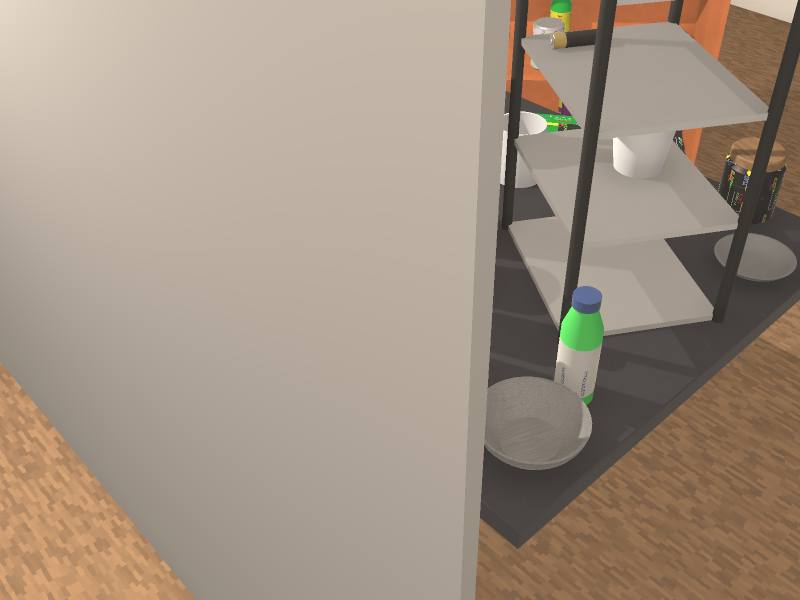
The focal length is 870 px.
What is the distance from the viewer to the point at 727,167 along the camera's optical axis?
1.21m

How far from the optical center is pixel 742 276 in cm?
112.2

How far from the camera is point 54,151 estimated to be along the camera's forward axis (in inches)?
43.74

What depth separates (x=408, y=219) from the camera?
584mm

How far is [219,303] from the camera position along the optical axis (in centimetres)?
91.7

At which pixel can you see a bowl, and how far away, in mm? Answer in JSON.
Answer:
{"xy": [759, 258], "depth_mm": 1173}

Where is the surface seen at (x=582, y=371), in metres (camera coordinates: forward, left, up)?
(0.940, -0.197, -0.077)

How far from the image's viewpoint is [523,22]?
3.441 ft

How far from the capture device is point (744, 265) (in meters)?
1.16

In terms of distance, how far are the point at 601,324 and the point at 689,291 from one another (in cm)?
25.8

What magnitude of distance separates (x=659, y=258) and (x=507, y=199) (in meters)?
0.22

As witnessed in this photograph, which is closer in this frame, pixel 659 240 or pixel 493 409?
pixel 493 409

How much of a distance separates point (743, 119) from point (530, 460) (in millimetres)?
418

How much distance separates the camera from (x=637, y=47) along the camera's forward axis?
103.5cm

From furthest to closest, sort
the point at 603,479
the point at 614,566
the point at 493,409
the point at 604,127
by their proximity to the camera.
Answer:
1. the point at 603,479
2. the point at 614,566
3. the point at 493,409
4. the point at 604,127

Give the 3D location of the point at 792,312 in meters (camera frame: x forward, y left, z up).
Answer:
(2.404, -1.084, -0.035)

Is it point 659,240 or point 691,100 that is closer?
point 691,100

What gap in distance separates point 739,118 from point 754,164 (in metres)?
0.07
